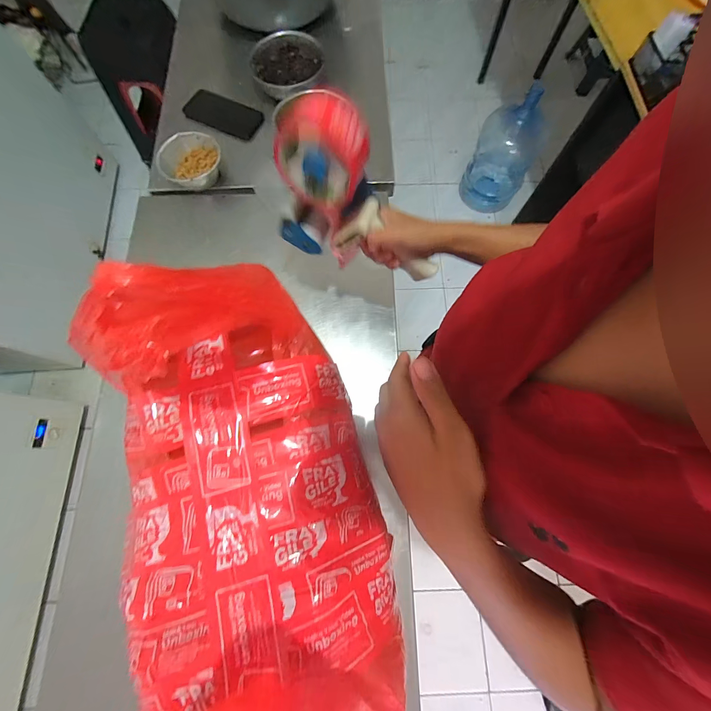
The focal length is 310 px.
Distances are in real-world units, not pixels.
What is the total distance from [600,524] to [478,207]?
1.58 m

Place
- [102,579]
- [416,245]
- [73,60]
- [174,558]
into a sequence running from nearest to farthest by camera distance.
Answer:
1. [174,558]
2. [416,245]
3. [102,579]
4. [73,60]

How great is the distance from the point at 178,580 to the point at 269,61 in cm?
90.6

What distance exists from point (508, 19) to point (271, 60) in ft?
6.38

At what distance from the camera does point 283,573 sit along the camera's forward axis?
0.21 m

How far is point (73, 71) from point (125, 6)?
0.82 meters

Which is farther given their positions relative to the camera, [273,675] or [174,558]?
[174,558]

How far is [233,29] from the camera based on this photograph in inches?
26.78

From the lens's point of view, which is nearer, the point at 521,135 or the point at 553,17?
the point at 521,135

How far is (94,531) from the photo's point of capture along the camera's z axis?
4.064 ft

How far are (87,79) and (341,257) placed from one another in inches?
80.90

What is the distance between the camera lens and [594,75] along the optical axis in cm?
166.3

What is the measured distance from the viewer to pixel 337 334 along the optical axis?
1.857ft

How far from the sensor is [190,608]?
202 mm

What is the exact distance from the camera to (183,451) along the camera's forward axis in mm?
233

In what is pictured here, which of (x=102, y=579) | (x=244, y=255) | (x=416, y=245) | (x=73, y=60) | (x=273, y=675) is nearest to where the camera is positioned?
(x=273, y=675)

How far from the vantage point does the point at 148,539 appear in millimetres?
221

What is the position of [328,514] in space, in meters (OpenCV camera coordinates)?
(-0.020, 0.118, 0.231)

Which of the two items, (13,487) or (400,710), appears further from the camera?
(13,487)

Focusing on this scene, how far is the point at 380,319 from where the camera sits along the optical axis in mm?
557

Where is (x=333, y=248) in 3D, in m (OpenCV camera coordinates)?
(-0.029, -0.145, 0.422)

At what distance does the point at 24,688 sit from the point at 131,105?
6.926 ft

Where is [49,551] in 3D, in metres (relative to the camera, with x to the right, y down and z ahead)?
(-1.216, 0.779, 1.234)
